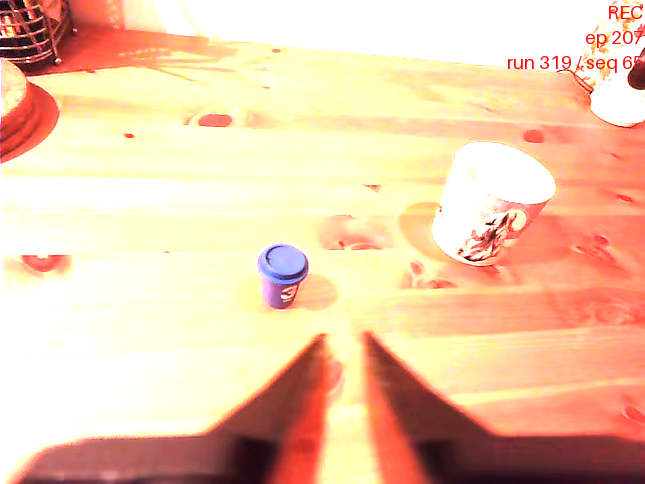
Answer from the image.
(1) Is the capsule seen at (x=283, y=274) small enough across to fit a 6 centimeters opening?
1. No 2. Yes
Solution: 2
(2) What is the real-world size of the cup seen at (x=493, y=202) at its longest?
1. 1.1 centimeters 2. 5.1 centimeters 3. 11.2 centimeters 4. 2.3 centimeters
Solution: 3
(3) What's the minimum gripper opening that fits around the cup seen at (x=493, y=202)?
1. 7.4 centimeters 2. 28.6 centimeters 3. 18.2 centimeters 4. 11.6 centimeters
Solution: 1
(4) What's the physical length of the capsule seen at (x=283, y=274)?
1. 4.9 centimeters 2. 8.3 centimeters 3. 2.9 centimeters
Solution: 1
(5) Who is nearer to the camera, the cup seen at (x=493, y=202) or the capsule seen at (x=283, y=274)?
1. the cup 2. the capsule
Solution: 2
